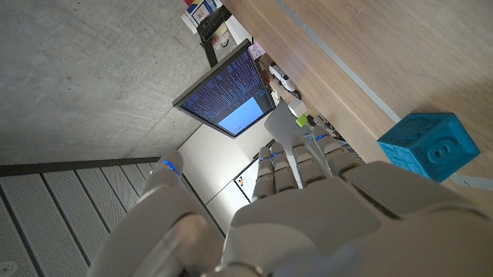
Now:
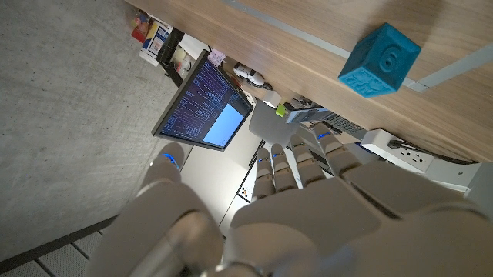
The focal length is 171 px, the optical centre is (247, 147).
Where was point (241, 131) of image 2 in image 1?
[256, 125]
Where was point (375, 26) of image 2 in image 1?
[439, 110]
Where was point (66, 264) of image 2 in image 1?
[65, 187]
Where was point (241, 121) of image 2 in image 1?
[259, 117]
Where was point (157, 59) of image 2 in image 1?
[197, 29]
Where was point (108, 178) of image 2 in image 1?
[121, 124]
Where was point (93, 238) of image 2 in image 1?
[94, 173]
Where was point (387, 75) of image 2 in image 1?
[431, 167]
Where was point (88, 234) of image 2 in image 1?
[91, 167]
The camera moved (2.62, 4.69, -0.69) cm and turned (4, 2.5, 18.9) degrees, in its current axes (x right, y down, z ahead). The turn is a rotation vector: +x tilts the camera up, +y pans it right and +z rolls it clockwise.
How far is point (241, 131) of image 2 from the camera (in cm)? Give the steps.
Same point in image 1: (256, 125)
Lens distortion: small
Corrected for the turn = (256, 125) rotated by (-4, -2.5, -18.9) degrees = (243, 136)
Parallax in y = 136 - 131 = 5 px, too small to triangulate
Depth by eye ≈ 238.2 cm
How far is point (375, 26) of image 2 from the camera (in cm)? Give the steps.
Same point in image 1: (439, 110)
Lens distortion: small, but non-square pixels can throw off triangulation
Depth by eye ≈ 21.2 cm
